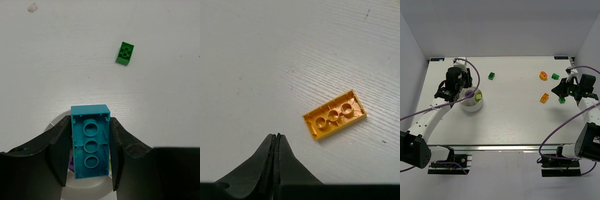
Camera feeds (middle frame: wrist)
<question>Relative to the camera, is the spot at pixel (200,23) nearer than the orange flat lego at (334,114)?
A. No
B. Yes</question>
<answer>A. No</answer>
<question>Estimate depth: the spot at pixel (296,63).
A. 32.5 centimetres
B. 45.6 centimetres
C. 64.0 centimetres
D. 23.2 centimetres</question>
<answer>A. 32.5 centimetres</answer>
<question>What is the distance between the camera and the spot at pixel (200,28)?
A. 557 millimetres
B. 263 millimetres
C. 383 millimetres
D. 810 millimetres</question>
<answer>C. 383 millimetres</answer>
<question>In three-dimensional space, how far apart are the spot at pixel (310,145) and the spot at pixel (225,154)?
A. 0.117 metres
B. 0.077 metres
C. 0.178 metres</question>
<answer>A. 0.117 metres</answer>
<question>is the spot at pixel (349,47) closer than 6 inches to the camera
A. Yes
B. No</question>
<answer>B. No</answer>
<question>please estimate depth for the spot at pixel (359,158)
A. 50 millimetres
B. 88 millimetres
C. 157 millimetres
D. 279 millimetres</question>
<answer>D. 279 millimetres</answer>
